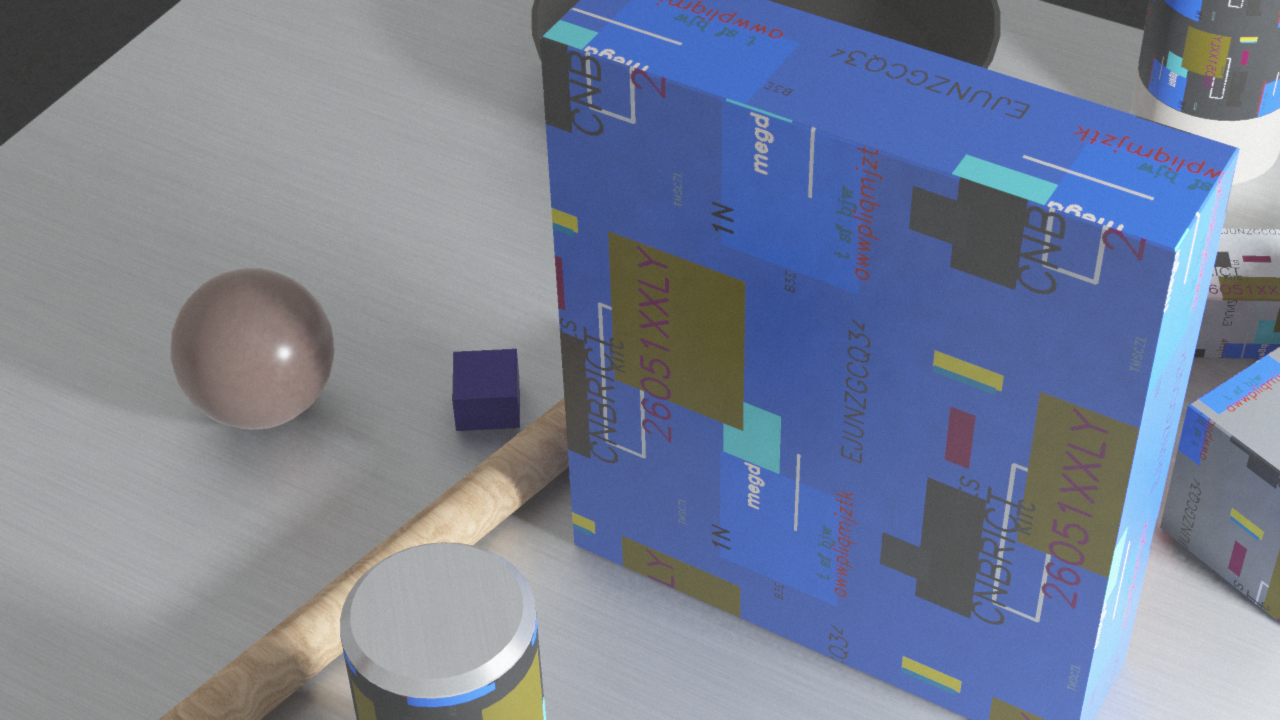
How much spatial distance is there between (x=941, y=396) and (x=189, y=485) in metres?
0.363

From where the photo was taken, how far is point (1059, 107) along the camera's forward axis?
0.668 metres

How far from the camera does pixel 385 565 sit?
718mm

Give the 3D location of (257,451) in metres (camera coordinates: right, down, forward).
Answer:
(-0.168, 0.040, 0.926)

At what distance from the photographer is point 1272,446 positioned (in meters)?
0.813

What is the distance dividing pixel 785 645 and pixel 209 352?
0.890ft

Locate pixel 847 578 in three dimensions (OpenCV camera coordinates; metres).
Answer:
(0.079, 0.083, 0.799)

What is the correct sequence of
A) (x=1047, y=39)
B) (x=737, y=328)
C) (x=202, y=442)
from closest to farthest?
(x=737, y=328) → (x=202, y=442) → (x=1047, y=39)

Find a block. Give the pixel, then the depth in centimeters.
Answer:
(486, 389), 92.0 centimeters

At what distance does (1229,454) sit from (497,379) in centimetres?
31.2

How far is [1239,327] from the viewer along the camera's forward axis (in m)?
0.939

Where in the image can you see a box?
[872, 340]

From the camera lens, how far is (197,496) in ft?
2.979

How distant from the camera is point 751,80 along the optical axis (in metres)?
0.682

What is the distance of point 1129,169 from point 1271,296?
0.313m

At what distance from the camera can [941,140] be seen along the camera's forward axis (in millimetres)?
657

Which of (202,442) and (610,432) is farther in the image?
(202,442)

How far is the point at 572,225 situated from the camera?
0.753 meters
